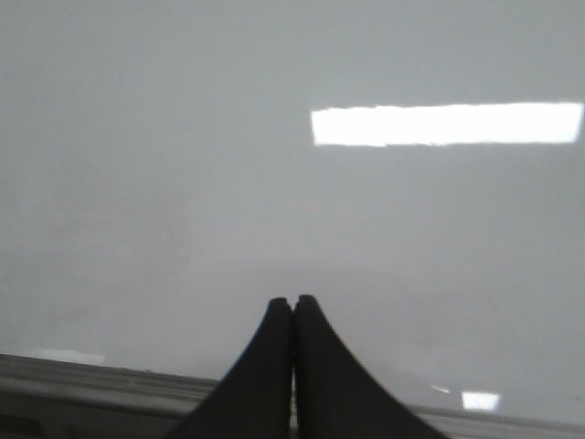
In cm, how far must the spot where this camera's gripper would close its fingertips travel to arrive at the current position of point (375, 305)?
12.0

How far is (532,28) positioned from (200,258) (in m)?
0.22

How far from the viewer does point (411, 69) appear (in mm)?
256

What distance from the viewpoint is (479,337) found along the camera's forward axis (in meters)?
0.21

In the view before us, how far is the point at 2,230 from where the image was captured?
0.925 ft

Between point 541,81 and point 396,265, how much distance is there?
0.12m

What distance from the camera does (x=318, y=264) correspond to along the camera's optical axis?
240 millimetres

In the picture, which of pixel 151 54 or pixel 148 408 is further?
pixel 151 54

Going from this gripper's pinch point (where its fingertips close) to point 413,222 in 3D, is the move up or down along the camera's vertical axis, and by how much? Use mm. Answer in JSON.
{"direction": "up", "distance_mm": 25}

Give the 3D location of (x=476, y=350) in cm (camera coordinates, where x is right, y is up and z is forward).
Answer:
(8.5, -6.7, 21.4)

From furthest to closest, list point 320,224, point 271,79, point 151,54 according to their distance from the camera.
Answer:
point 151,54, point 271,79, point 320,224

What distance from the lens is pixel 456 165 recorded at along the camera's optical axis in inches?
9.35

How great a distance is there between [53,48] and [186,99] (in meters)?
0.11

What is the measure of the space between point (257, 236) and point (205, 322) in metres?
0.05

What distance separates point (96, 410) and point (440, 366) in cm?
17.5

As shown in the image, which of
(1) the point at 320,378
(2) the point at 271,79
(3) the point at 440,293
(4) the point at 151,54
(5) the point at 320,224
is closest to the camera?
(1) the point at 320,378

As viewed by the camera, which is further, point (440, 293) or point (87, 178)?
point (87, 178)

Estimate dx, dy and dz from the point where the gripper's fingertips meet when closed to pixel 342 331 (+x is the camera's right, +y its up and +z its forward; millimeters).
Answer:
(23, -30, 111)

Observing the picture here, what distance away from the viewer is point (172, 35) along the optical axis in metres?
0.30

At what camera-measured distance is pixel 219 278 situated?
24.8 centimetres

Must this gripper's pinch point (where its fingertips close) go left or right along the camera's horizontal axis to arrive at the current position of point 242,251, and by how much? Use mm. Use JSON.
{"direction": "left", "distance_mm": 31}

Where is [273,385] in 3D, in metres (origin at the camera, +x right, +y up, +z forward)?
(-0.004, -0.029, 0.075)

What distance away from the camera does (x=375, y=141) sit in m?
0.25

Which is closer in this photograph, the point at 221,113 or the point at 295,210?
the point at 295,210

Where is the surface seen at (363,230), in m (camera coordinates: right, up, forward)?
(0.036, -0.011, 0.240)

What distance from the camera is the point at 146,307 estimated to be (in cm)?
25.2

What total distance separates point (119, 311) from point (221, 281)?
62 mm
